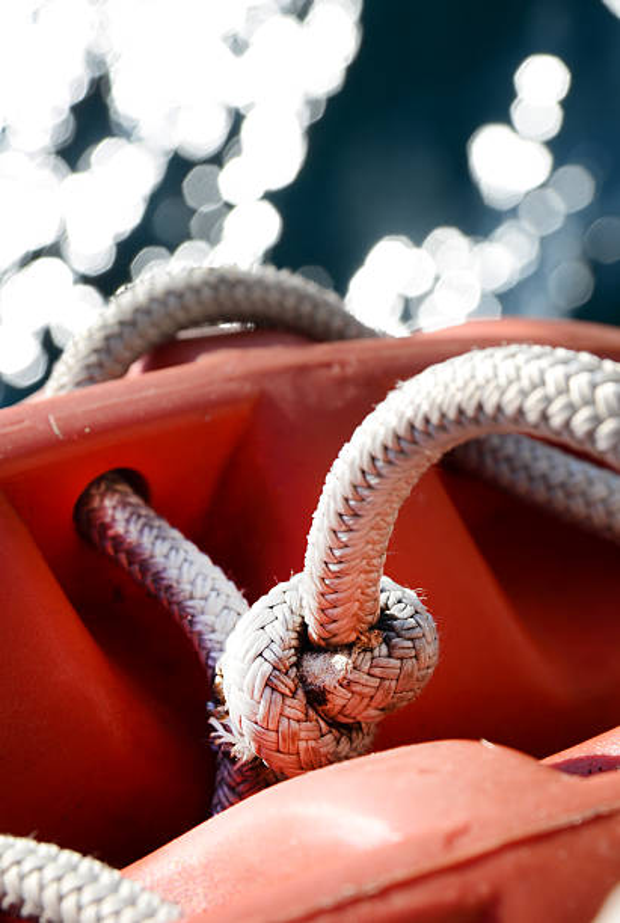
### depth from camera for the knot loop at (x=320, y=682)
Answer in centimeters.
46.0 centimeters.

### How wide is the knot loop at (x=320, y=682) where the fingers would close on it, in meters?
0.058 meters.

